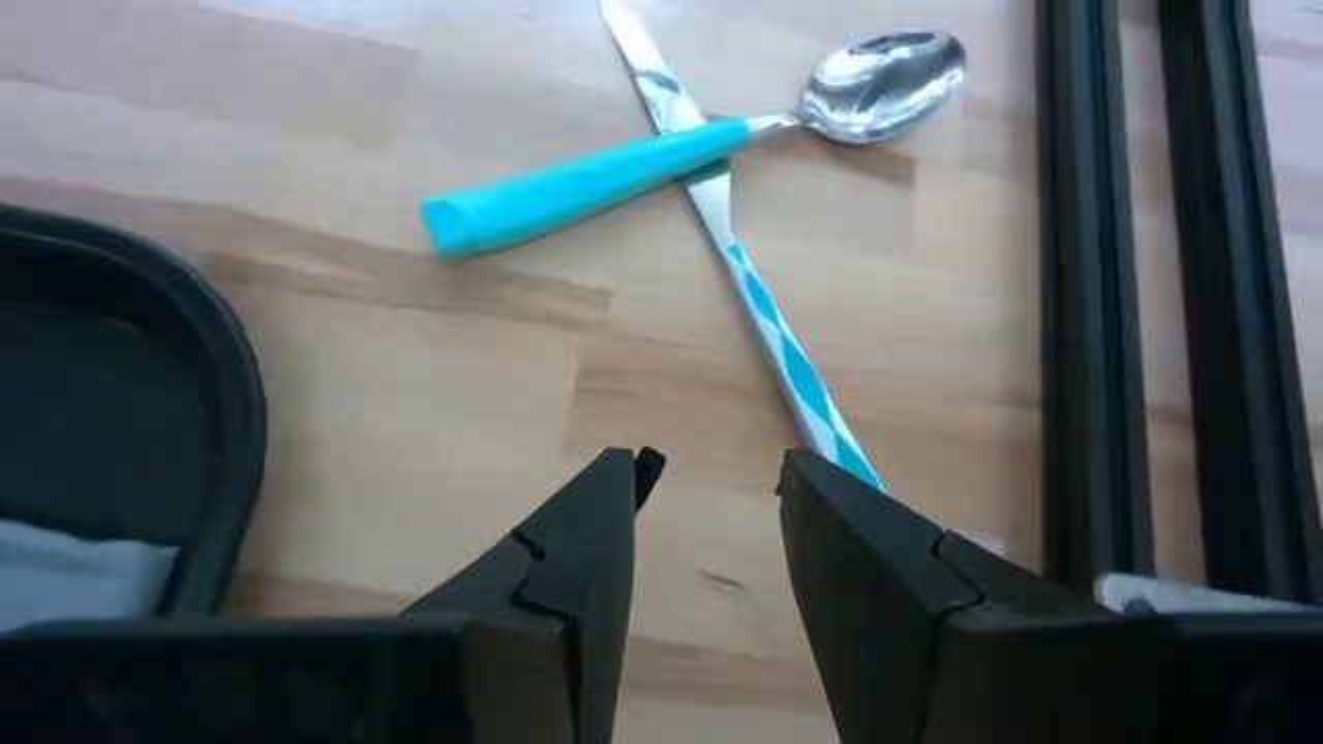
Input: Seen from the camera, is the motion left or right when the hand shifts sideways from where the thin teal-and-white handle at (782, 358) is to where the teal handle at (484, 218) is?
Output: Left
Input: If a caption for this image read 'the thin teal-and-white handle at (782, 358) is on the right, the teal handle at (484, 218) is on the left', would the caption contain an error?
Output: No
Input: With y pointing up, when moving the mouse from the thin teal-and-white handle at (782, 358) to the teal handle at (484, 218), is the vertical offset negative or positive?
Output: Positive
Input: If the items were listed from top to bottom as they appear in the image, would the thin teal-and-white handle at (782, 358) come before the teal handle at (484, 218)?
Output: No
